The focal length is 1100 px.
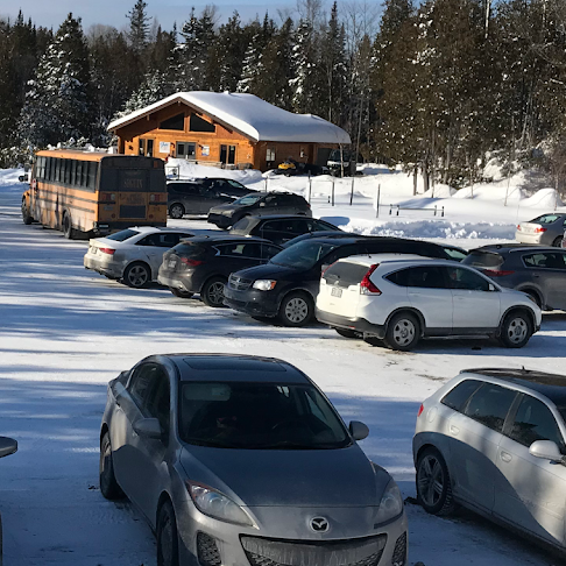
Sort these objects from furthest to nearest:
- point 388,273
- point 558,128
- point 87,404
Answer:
point 558,128
point 388,273
point 87,404

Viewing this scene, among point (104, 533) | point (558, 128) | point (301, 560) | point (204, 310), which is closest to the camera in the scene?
point (301, 560)

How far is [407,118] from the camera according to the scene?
65.4 metres

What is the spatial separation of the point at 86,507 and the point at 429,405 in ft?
11.1

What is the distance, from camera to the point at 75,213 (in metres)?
36.2

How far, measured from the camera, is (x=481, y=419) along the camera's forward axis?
32.0 feet

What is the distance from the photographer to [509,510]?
29.7 ft

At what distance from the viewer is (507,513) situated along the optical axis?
909 centimetres

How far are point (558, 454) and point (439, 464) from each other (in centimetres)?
160

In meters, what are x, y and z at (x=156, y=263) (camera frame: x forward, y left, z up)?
(24.96, 2.88, 0.44)

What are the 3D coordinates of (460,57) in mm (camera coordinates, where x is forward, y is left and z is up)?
(62651, -10068, 12809)

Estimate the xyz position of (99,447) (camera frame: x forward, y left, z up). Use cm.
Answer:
(1056, 176, -158)

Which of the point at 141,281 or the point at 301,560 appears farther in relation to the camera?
the point at 141,281

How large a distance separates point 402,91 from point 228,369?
57992 mm

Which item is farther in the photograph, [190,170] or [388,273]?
[190,170]

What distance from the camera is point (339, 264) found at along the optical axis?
61.8ft

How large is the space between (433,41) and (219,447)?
57943 mm

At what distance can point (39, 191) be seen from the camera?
4167 centimetres

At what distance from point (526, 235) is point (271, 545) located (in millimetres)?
34268

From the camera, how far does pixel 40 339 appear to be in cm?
1685

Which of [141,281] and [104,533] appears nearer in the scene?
[104,533]

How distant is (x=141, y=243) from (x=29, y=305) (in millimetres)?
4943

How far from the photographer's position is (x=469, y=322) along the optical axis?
18.9 metres
